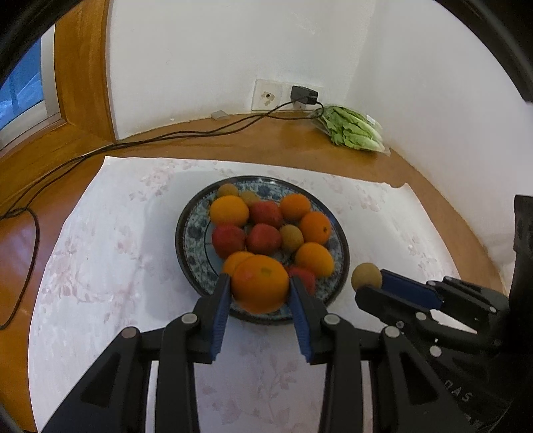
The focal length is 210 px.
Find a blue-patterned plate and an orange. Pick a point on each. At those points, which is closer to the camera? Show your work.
Blue-patterned plate: at (200, 263), depth ~ 17.6 cm
Orange: at (260, 281), depth ~ 10.6 cm
Comparison: 10.6 < 17.6
Closer: orange
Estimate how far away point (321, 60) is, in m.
0.44
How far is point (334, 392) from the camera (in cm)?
4.2
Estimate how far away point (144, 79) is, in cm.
26.1
